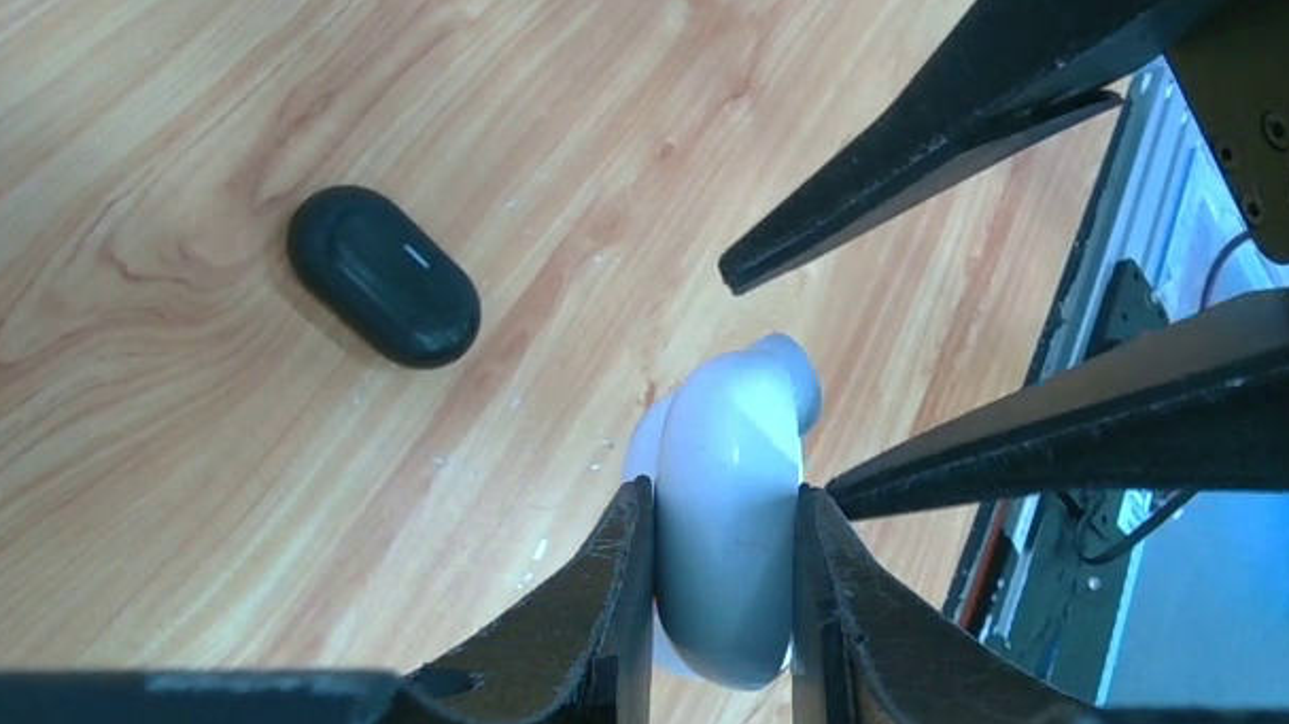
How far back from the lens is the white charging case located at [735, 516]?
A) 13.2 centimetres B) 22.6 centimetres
A

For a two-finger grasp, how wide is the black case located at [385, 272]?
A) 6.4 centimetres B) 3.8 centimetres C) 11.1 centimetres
B

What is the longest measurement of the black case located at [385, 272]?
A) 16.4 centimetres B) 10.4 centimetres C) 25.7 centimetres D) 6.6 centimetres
D

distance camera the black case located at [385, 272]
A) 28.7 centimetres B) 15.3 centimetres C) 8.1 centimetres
A

